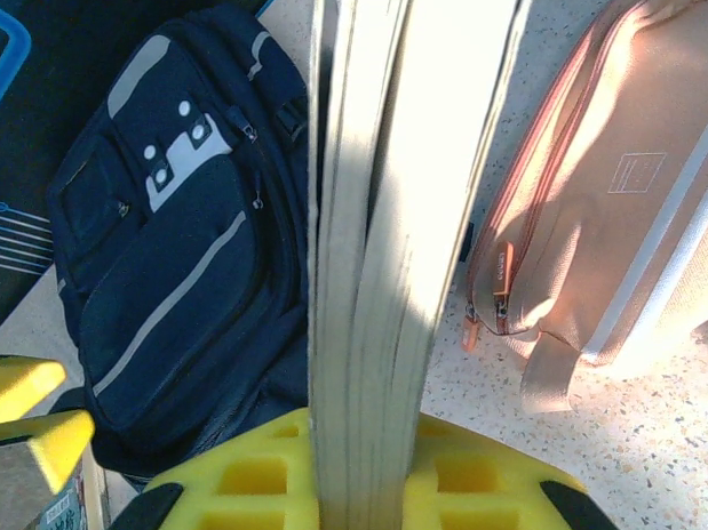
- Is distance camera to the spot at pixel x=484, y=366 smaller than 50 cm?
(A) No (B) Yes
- (B)
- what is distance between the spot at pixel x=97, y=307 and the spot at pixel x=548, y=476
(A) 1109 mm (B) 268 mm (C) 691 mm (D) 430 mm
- (D)
